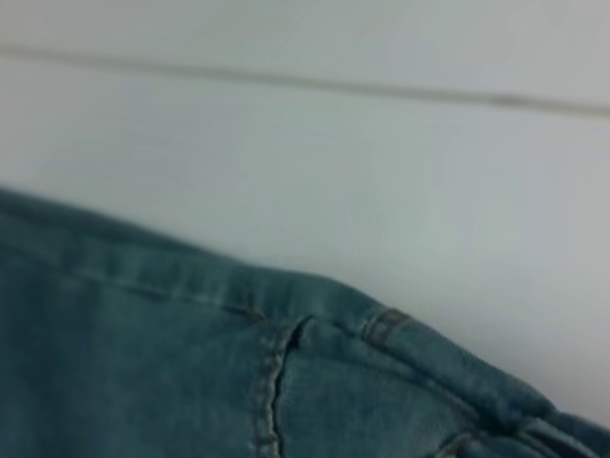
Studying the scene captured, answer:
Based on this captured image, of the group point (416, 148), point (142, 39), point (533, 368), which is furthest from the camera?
point (142, 39)

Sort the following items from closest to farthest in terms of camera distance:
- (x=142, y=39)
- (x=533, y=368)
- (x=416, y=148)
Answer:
(x=533, y=368), (x=416, y=148), (x=142, y=39)

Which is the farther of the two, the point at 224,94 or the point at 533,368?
the point at 224,94

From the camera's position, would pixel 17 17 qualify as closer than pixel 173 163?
No

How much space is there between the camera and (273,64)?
413mm

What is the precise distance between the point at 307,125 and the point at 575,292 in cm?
13.7

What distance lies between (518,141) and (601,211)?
1.73 inches

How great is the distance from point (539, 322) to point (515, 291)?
0.047ft

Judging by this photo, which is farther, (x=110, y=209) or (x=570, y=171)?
(x=110, y=209)

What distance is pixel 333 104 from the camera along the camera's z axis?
38.8 centimetres

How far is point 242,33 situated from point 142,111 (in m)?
0.061

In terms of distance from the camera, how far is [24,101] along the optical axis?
46.2cm

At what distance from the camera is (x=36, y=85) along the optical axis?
46.7cm

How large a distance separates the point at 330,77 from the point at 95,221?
122mm

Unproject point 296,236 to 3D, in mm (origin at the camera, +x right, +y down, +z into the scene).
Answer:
(-3, 3, 357)

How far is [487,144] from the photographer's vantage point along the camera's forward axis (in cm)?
34.9

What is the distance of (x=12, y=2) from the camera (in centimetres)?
51.5

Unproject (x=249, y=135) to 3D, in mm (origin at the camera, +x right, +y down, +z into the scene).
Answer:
(-24, -41, 395)

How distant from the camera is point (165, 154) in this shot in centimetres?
40.7

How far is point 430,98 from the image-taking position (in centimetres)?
37.1

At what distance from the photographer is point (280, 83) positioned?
405 mm

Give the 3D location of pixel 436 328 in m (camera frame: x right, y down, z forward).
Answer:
(0.046, 0.035, 0.315)

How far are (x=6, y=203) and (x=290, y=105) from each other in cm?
14.4
